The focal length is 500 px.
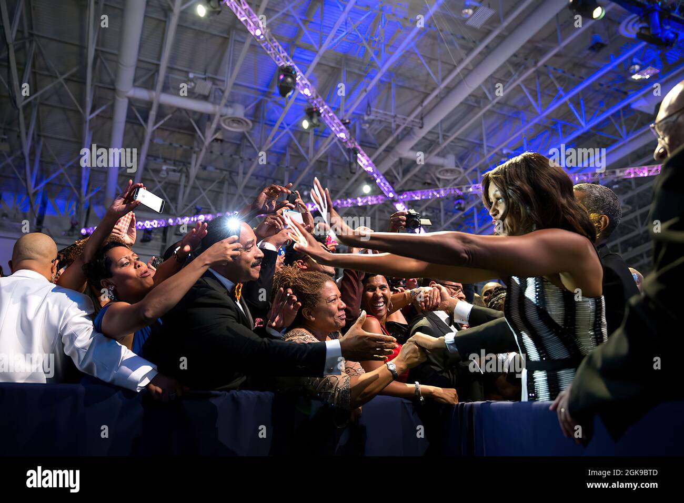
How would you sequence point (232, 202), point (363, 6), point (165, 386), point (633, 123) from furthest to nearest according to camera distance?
1. point (232, 202)
2. point (633, 123)
3. point (363, 6)
4. point (165, 386)

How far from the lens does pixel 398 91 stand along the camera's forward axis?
9.80 meters

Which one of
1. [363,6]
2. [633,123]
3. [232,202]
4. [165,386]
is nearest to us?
[165,386]

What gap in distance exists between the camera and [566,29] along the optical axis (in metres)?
8.00

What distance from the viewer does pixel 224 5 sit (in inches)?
270

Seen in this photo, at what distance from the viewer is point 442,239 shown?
133 cm

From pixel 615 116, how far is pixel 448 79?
174 inches

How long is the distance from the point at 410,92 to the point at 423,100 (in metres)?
0.47

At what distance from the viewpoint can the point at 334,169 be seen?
1232 cm

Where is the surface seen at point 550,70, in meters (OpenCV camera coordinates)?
(3.67, -3.19, 8.84)

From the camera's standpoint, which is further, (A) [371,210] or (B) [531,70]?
(A) [371,210]

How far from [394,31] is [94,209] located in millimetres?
8923

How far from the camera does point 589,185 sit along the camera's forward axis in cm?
238

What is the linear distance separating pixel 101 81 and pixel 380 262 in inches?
374

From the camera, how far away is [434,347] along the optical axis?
2.05 metres

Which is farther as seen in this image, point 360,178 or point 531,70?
point 360,178

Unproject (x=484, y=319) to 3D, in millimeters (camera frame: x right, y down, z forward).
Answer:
(650, 311, 2287)

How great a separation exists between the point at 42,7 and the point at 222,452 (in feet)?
27.1

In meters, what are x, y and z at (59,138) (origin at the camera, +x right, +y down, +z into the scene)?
(-5.90, -2.36, 10.46)

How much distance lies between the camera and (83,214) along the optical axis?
11.3 meters

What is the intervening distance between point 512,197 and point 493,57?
23.1ft

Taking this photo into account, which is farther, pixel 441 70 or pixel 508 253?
pixel 441 70

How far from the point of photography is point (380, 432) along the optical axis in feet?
7.14
